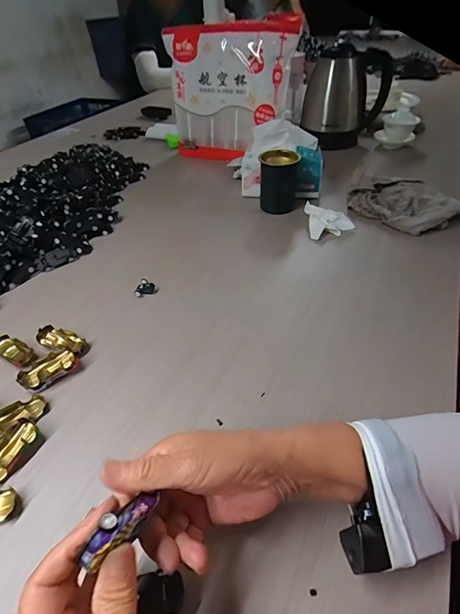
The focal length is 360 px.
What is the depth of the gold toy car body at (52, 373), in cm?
42.8
